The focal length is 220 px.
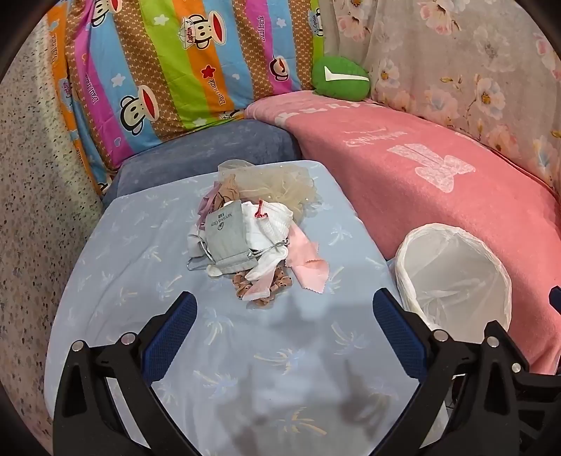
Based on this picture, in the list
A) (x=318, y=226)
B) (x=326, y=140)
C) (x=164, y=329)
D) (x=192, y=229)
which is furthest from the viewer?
(x=326, y=140)

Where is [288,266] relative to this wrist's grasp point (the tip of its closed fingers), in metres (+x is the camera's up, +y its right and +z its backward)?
(-0.021, 0.004, -0.188)

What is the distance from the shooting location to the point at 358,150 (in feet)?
1.73

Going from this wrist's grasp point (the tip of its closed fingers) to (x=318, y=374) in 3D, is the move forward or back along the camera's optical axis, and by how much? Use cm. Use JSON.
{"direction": "forward", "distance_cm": 7.3}

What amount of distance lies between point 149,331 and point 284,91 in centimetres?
126.7

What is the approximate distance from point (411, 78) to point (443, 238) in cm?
93.9

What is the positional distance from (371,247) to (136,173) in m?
0.79

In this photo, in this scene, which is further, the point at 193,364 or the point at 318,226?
the point at 318,226

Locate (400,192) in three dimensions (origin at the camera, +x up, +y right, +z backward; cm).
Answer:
(8.5, 26.4, -43.9)

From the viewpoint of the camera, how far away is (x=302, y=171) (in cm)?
40.8

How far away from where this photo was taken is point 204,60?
694mm

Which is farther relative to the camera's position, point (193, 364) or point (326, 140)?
point (326, 140)

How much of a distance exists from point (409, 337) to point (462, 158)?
72.8 cm

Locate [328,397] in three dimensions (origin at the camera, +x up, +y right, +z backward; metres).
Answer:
(-0.185, 0.047, -0.181)

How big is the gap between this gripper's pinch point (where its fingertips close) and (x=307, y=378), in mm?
153

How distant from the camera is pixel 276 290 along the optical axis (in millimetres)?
290

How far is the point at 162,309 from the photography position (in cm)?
27.1

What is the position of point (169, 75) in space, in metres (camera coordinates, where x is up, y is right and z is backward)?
(0.661, -0.497, -0.651)

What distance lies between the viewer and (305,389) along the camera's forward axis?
0.19m

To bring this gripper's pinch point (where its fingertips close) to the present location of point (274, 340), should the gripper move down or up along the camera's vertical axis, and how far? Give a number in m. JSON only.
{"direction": "down", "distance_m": 0.101}

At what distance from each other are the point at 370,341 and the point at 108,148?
3.686 ft

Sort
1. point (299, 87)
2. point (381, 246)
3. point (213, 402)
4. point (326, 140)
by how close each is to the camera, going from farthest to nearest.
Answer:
1. point (299, 87)
2. point (326, 140)
3. point (381, 246)
4. point (213, 402)

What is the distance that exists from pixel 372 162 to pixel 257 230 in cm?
36.5

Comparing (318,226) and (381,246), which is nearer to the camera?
(318,226)

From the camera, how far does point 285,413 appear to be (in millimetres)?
170

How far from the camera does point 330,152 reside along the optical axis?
2.012 feet

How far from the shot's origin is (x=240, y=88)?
89.9 centimetres
